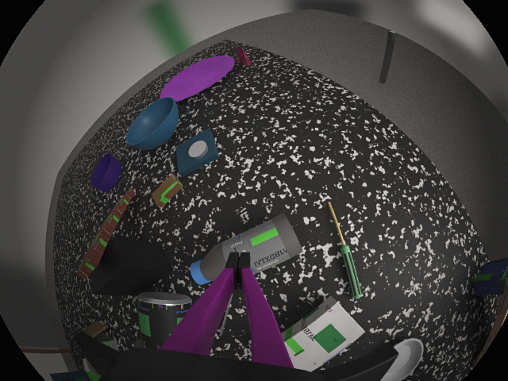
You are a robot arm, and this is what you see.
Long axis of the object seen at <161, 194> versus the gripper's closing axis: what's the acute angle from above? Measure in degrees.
39
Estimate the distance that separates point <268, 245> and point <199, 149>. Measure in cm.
20
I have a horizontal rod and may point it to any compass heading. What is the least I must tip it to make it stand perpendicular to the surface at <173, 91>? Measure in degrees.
75
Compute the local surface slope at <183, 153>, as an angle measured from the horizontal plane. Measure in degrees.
0
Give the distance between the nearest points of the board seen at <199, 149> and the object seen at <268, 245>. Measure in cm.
14
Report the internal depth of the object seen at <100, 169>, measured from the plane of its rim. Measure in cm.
4
